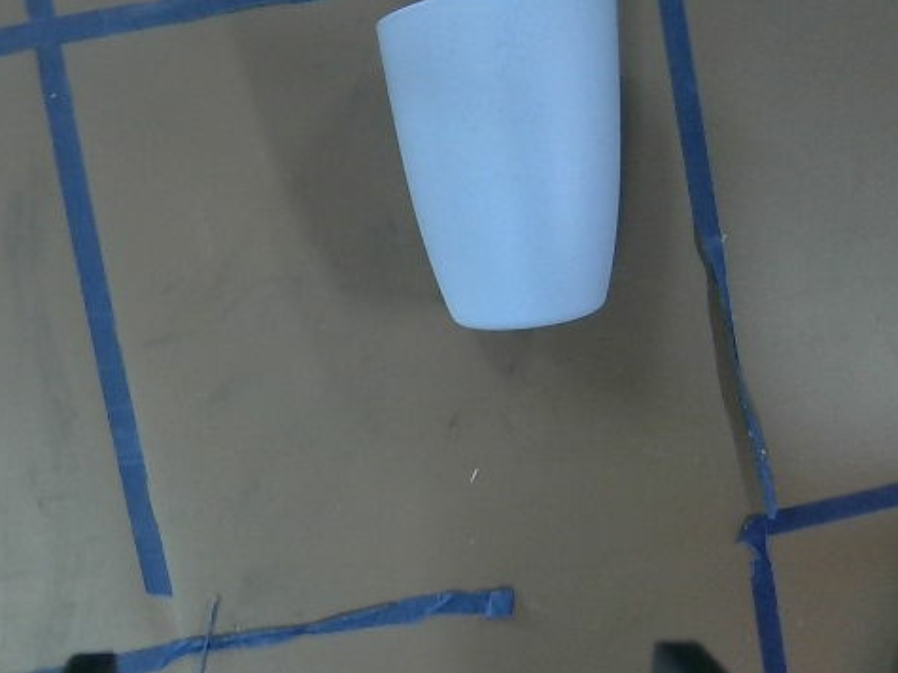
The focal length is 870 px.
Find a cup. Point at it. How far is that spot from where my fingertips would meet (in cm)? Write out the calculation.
Where the fingertips would meet: at (380, 670), depth ≈ 16.0 cm
Cup: at (501, 69), depth ≈ 27.3 cm
Ahead = object depth − fingertip depth = 27.3 − 16.0 = 11.3 cm
Right of the fingertips ≈ 4.6 cm
Down from the fingertips ≈ -14.5 cm
Straight-line distance = √(ahead² + right² + down²) = √(11.3² + 4.6² + (-14.5)²) = 18.9 cm
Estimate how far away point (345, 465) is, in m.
0.342
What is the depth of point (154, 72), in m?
0.326
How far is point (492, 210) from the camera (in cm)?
28.5
